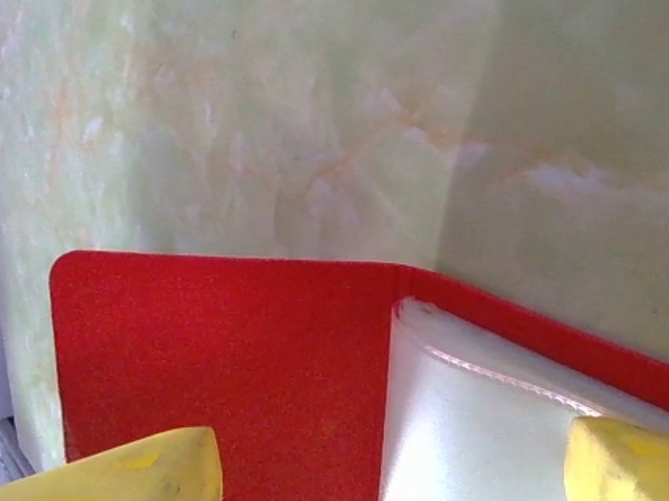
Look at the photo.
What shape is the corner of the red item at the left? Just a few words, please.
Smoothly rounded
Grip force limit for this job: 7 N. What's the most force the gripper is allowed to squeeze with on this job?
The grip force limit for this job is 7 N.
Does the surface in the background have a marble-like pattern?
Yes, it has a pale green marbled look with orange-brown veins.
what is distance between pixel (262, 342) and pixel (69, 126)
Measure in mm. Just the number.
223
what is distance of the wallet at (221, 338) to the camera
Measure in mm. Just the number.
128
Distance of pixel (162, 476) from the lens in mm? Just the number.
78
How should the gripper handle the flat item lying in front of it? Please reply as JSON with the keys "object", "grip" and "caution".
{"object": "flat red item with a clear plastic sleeve", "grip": "pinch gently by an edge", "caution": "avoid creasing or tearing the clear plastic"}
